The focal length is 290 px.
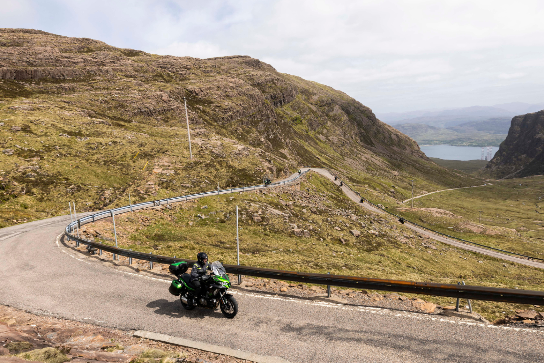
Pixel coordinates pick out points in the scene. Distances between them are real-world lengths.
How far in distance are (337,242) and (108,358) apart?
3674 cm

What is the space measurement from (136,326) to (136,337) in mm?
670

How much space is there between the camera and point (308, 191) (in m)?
60.2

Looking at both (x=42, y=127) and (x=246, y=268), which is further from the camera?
(x=42, y=127)

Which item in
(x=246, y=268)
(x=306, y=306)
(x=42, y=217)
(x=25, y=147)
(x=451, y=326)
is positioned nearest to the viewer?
(x=451, y=326)

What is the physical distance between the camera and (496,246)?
3024 inches

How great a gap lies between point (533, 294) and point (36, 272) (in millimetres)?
24302

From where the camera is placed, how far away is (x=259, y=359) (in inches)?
372

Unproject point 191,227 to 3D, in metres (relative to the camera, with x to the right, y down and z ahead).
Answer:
(-8.99, 5.26, 33.28)

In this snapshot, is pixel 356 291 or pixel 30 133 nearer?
pixel 356 291

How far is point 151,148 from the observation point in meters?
55.3

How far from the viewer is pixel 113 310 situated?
1281 cm

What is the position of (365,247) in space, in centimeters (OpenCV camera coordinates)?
(1422, 1007, 4417)

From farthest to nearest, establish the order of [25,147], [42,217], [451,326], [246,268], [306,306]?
[25,147], [42,217], [246,268], [306,306], [451,326]

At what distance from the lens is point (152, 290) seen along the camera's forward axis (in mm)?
14641

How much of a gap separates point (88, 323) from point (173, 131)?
6335cm

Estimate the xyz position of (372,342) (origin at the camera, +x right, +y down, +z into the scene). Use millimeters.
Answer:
(3421, 5453, 9914)

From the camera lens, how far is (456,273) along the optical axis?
4155cm

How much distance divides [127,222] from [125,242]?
448cm

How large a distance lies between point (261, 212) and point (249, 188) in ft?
29.4

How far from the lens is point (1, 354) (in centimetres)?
826

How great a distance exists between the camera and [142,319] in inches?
476
